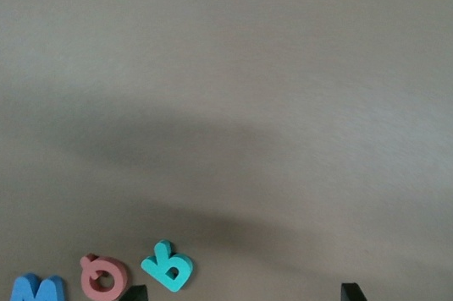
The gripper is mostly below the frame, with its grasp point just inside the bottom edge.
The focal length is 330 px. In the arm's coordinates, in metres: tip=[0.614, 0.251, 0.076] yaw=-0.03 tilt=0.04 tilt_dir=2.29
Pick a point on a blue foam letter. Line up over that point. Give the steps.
Blue foam letter: at (32, 297)
Spot straight below the gripper: (254, 239)
Gap right in the image ≈ -0.167 m
Gap up in the image ≈ -0.041 m
Image right, in the arm's axes = (cos(yaw), sin(yaw)) = (cos(-0.03), sin(-0.03)) = (1.000, -0.030)
Image up, in the arm's axes = (-sin(yaw), cos(yaw)) = (0.030, 1.000)
Move = gap right × image right + gap up × image up = -0.167 × (1.000, -0.030) + (-0.041) × (0.030, 1.000) = (-0.168, -0.036) m
Target = tip + move = (0.614, 0.251) + (-0.168, -0.036) = (0.446, 0.215) m
Distance to move = √((-0.168)² + (-0.036)²) = 0.172 m
Lined up to begin with (within 0.02 m)? 0.172 ≥ 0.02, so no
